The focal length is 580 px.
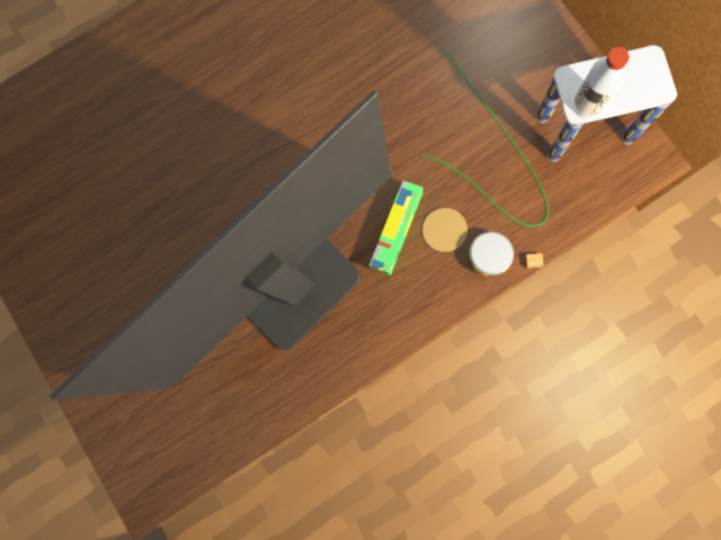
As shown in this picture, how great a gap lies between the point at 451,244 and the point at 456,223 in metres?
0.045

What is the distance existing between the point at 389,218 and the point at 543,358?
843 millimetres

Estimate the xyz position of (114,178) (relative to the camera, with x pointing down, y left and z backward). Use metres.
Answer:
(-0.191, 0.511, -1.249)

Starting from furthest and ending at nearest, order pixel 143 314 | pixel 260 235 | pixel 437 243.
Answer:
pixel 437 243 > pixel 260 235 > pixel 143 314

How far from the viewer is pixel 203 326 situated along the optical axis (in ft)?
3.038

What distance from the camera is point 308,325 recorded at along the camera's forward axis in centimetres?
114.8

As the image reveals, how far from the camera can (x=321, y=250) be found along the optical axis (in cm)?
116.8

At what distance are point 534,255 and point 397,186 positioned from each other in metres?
0.310

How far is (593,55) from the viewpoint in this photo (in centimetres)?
118.2

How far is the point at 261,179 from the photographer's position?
1215 mm

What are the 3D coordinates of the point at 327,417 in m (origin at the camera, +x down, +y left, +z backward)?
(0.445, 0.099, -1.753)

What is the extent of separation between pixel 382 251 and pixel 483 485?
0.920 m

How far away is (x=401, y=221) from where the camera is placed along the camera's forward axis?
1.132 meters

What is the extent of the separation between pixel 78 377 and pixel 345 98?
30.09 inches

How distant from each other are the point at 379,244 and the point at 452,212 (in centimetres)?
16.6

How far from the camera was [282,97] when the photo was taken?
123.9cm

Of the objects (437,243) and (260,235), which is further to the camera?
(437,243)

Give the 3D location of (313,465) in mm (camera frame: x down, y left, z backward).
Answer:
(581, 137, -1736)

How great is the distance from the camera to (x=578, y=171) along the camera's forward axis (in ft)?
3.764

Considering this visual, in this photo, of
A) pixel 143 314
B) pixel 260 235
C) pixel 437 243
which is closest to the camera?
pixel 143 314

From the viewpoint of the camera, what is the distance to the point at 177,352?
36.54 inches
